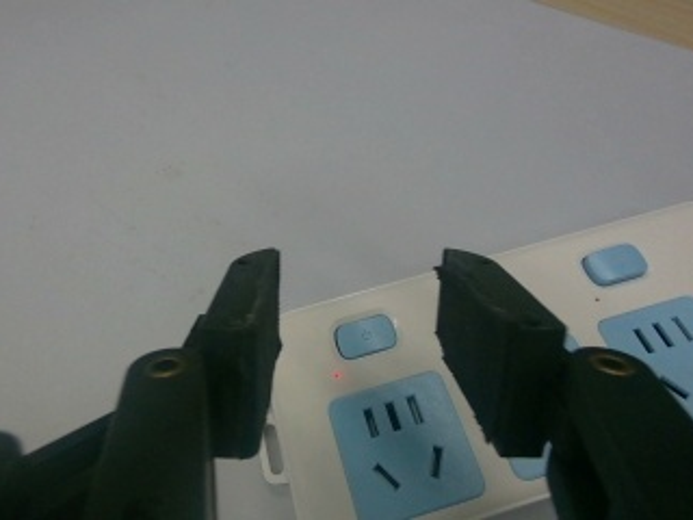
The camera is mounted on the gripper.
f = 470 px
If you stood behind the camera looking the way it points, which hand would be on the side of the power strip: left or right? Right.
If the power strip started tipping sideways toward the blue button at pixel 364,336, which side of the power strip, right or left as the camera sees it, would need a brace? Left.
